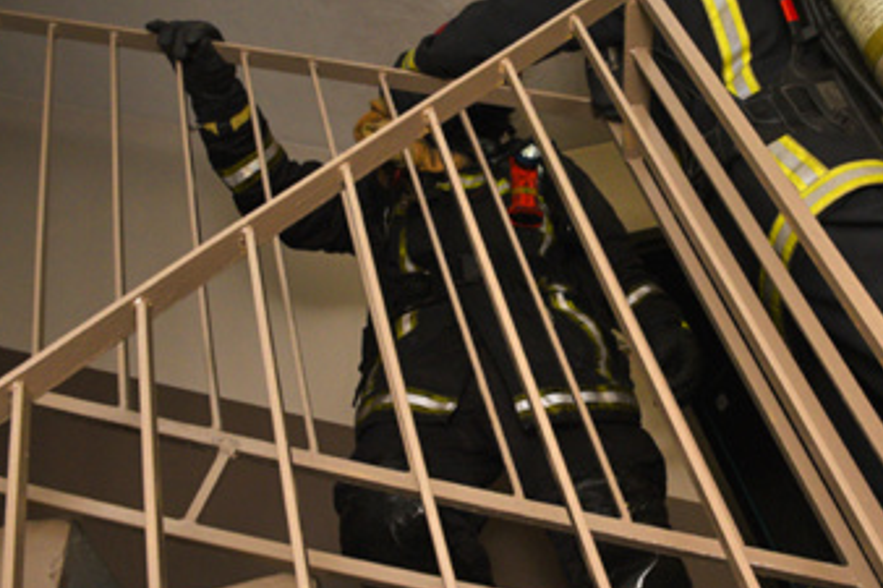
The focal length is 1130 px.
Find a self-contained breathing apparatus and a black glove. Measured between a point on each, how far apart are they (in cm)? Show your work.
Self-contained breathing apparatus: pixel (855, 6), depth: about 180.2 cm
Black glove: pixel (202, 69), depth: about 203.9 cm
Gap across the image: about 112.6 cm
Depth gap = 203.9 - 180.2 = 23.7 cm
Total distance = sqrt(gap across the image^2 + depth gap^2) = sqrt(112.6^2 + 23.7^2) = 115.1 cm
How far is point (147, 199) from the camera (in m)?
2.756
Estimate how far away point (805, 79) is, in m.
1.880
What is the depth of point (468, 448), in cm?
201.7
